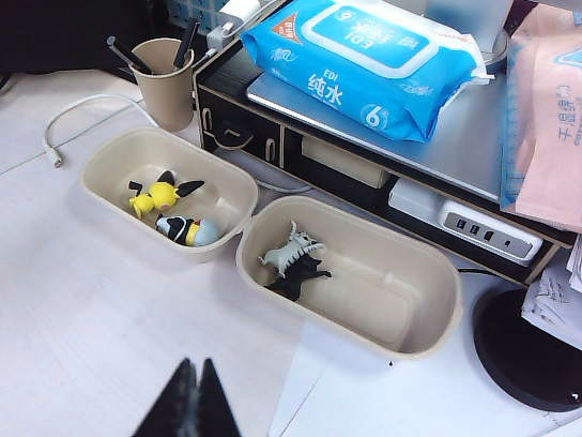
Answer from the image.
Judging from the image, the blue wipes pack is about 0.187m long.
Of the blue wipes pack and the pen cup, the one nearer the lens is the blue wipes pack.
